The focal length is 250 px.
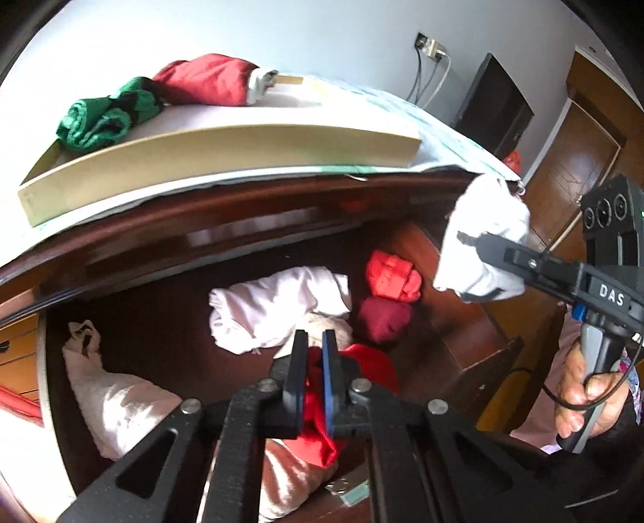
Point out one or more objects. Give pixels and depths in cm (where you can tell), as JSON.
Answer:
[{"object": "bright red roll", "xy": [393, 279], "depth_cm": 28.5}, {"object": "shallow cream tray", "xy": [225, 155], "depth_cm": 12.9}, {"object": "dark wooden drawer", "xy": [466, 333], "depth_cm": 25.9}, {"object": "green garment", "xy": [100, 119]}, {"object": "pale grey garment", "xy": [483, 225], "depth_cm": 12.6}, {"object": "dark red roll", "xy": [382, 320], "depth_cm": 25.3}]

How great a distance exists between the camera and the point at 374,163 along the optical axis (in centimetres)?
18.5

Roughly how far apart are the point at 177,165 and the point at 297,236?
8.15 inches

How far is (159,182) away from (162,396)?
0.156 m

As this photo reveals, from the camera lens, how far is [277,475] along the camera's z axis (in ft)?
0.399

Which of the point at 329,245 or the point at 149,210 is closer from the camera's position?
the point at 149,210

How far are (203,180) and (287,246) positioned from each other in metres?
0.190

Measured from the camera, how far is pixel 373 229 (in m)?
0.348

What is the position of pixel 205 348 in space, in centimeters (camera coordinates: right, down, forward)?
(-10.5, 7.1, 21.4)

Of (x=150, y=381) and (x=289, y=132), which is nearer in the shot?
(x=289, y=132)

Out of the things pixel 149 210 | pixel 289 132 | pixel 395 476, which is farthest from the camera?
pixel 289 132

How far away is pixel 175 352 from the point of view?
201 millimetres

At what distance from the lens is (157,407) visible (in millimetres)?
135

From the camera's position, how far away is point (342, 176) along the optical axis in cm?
17.1

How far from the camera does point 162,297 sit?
23.1cm

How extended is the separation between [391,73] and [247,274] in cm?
87.1

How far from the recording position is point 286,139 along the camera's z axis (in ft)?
0.456

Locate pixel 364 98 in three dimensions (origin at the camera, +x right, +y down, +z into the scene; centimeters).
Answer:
(10.7, -37.9, 42.2)
